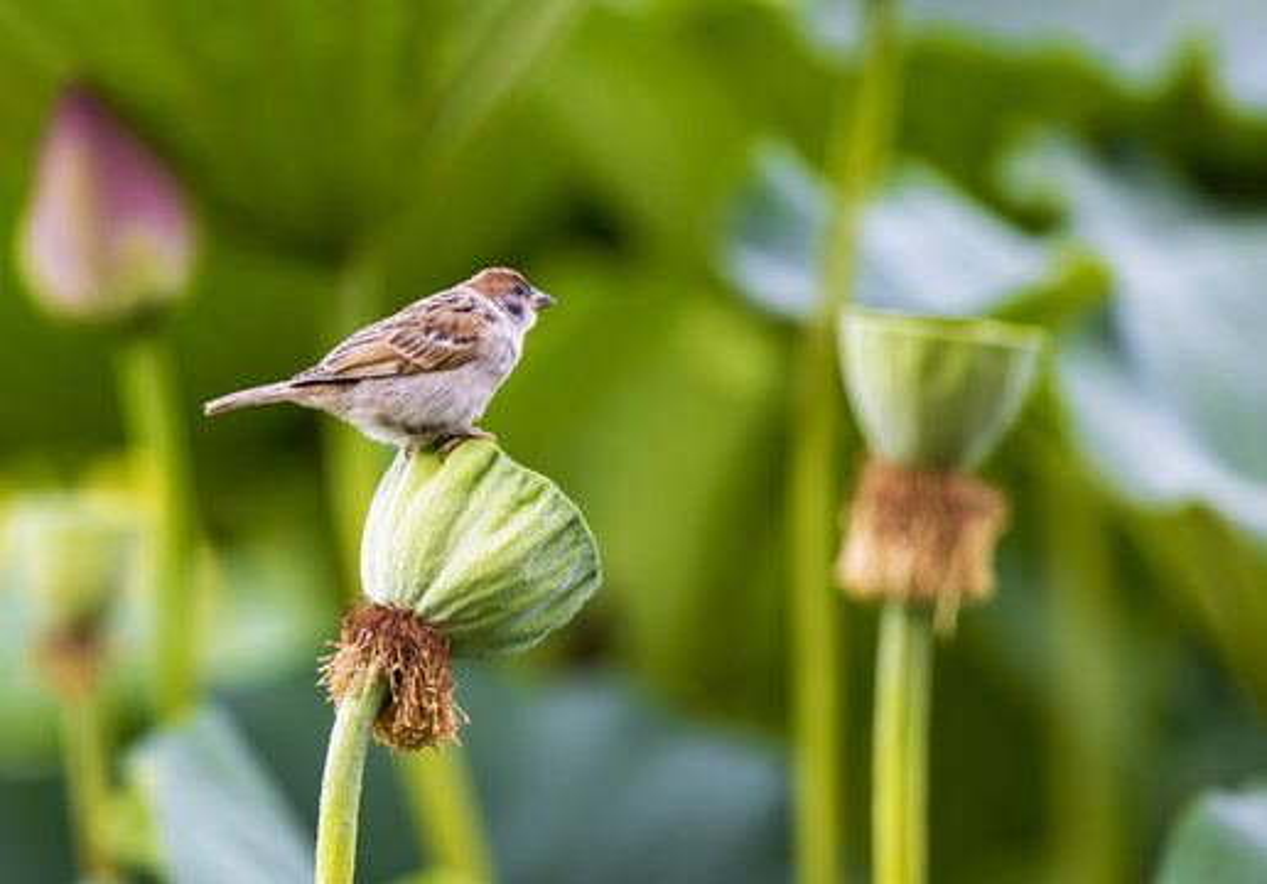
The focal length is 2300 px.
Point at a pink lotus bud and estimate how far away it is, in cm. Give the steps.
Location: (101, 219)
Opposite edges: (74, 87), (123, 317)
Apparent size = √((123 - 74)² + (317 - 87)²) = 235 px
Actual size ≈ 11.5 cm
Distance from the camera = focal length × actual size / apparent size = 2300 × 11.5 / 235 = 112.6 cm
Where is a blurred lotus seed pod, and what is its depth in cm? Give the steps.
Location: (929, 453)
Opposite edges: (912, 600), (944, 320)
Apparent size = √((944 - 912)² + (600 - 320)²) = 282 px
Actual size ≈ 11.4 cm
Distance from the camera = focal length × actual size / apparent size = 2300 × 11.4 / 282 = 93.0 cm
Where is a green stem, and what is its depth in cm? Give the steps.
Location: (170, 514)
Opposite edges: (151, 337), (180, 715)
Apparent size = √((180 - 151)² + (715 - 337)²) = 379 px
Actual size ≈ 19.4 cm
Distance from the camera = focal length × actual size / apparent size = 2300 × 19.4 / 379 = 117.7 cm
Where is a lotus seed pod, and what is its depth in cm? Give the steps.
Location: (455, 583)
Opposite edges: (374, 735), (531, 472)
Apparent size = √((531 - 374)² + (735 - 472)²) = 306 px
Actual size ≈ 10.1 cm
Distance from the camera = focal length × actual size / apparent size = 2300 × 10.1 / 306 = 75.9 cm
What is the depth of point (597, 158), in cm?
162.6
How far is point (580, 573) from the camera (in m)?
0.763
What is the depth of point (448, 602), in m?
0.764
